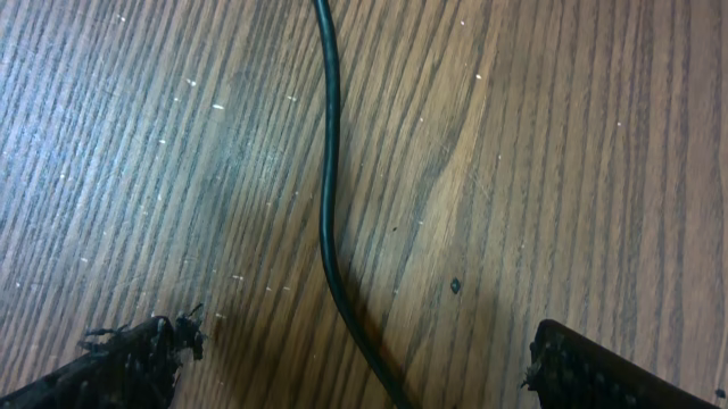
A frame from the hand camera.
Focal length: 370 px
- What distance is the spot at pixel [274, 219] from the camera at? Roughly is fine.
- The depth is 5 inches.
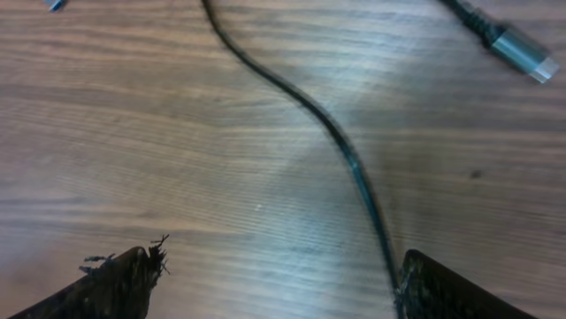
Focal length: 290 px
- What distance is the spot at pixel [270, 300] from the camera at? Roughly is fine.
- The depth is 8 inches.
